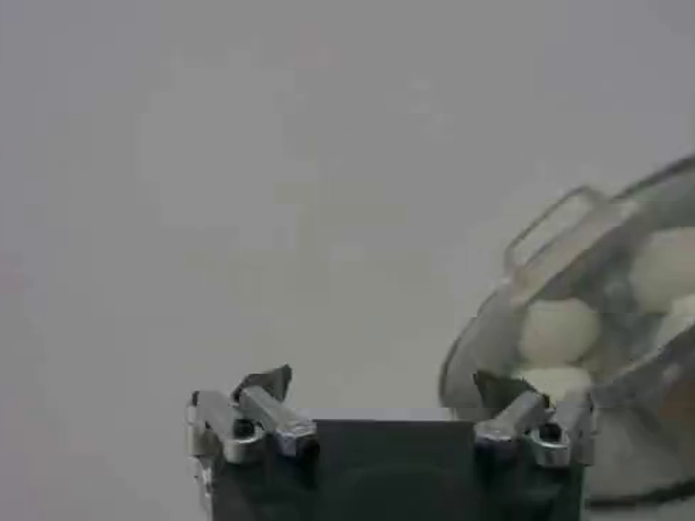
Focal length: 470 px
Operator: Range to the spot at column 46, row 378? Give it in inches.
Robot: 26.6 in
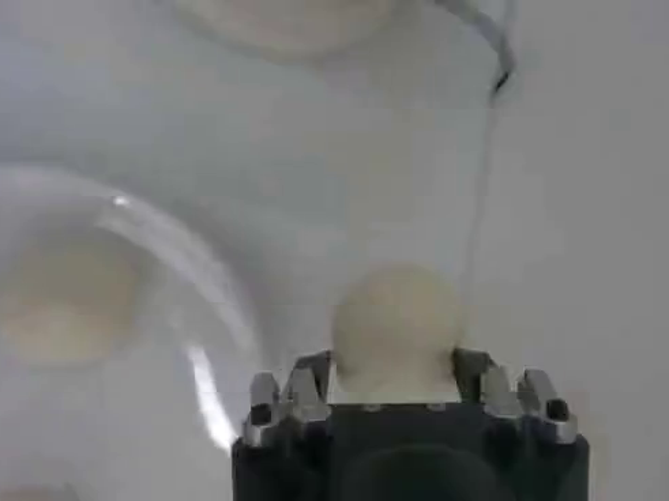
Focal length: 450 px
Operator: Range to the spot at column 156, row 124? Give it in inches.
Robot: 14.3 in
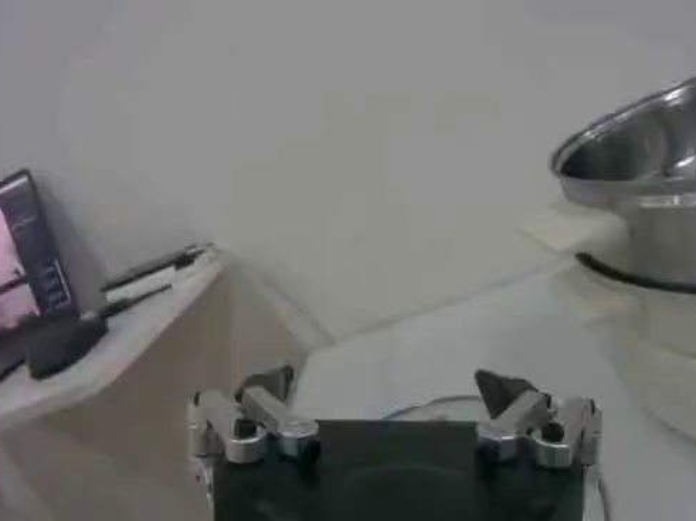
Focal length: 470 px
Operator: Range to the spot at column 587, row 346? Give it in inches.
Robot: 19.5 in
